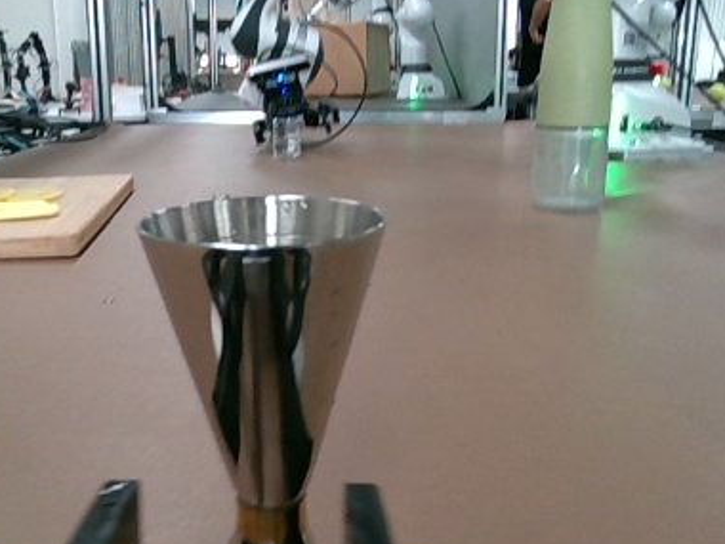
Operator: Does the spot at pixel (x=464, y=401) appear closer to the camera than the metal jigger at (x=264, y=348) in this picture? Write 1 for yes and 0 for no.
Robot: 0
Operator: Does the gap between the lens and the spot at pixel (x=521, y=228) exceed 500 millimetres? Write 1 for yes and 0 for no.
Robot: 1
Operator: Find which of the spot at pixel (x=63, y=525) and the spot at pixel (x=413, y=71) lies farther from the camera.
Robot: The spot at pixel (x=413, y=71) is deeper.
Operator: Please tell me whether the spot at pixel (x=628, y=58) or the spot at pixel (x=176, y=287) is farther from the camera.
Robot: The farther one is the spot at pixel (x=628, y=58).
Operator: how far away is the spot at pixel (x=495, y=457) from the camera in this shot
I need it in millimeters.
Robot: 288 millimetres from the camera.
